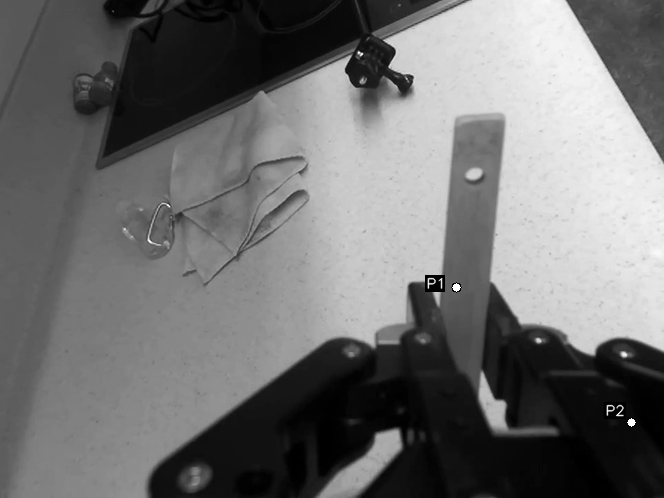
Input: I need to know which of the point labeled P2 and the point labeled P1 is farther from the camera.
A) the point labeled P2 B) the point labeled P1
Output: B) the point labeled P1
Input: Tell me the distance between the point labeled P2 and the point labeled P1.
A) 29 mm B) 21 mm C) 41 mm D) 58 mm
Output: D) 58 mm
